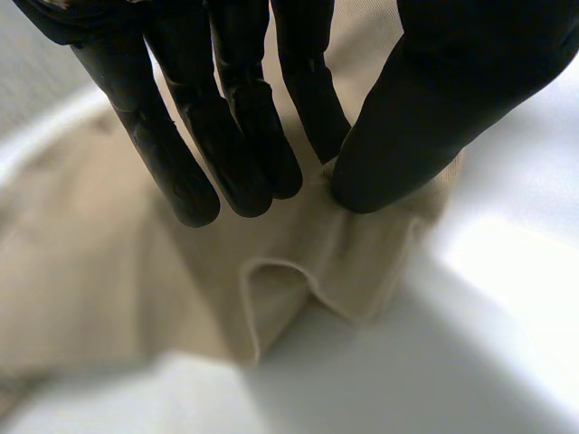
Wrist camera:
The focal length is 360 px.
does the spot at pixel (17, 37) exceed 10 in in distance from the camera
Yes.
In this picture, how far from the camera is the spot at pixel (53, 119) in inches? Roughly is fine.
23
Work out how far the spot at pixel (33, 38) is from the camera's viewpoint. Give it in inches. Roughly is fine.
25
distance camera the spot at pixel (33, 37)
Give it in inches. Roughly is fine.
24
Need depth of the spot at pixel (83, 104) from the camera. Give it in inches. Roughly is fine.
22
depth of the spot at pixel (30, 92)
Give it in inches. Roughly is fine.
26
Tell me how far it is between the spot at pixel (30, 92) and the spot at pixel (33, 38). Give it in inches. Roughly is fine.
4
